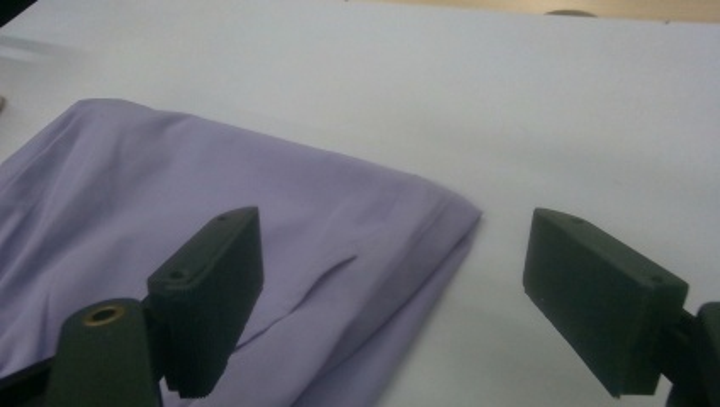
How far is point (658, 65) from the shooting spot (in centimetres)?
18.5

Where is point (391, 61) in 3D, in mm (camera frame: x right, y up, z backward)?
(20, 89, -231)

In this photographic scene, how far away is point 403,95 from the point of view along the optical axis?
0.696 ft

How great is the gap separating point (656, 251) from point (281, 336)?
0.464 feet

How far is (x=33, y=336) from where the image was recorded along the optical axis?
0.468 ft

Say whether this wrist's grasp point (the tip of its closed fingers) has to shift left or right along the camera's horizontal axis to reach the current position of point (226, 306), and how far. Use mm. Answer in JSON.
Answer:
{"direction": "left", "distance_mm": 36}

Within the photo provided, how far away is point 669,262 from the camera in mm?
135

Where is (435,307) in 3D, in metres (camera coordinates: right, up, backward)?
(0.030, -0.041, -0.144)

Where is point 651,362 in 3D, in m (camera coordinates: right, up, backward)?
(0.052, -0.028, -0.065)

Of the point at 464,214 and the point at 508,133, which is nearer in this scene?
the point at 464,214

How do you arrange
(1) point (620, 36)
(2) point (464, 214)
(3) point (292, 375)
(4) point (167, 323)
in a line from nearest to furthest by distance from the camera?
(4) point (167, 323)
(3) point (292, 375)
(2) point (464, 214)
(1) point (620, 36)

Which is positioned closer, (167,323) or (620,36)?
(167,323)

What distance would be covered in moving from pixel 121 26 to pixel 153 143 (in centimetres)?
22.8

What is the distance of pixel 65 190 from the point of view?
179 mm

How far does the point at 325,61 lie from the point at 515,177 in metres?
0.147

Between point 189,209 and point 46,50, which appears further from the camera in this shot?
point 46,50

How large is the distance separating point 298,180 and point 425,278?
0.075m

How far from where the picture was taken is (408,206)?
146 millimetres

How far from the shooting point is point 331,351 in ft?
0.401

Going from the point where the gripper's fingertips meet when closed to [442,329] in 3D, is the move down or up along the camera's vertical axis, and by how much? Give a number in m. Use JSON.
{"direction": "down", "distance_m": 0.041}

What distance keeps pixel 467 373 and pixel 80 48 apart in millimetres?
414

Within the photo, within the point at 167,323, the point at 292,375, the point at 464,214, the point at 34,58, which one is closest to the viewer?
the point at 167,323

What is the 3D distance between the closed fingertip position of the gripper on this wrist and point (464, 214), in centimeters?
5.1

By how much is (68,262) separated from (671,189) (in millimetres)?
257

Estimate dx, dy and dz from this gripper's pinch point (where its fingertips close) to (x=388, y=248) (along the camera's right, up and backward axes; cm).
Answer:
(0.2, -1.0, -2.4)

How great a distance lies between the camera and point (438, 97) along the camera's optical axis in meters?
0.206

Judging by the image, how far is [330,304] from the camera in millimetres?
130
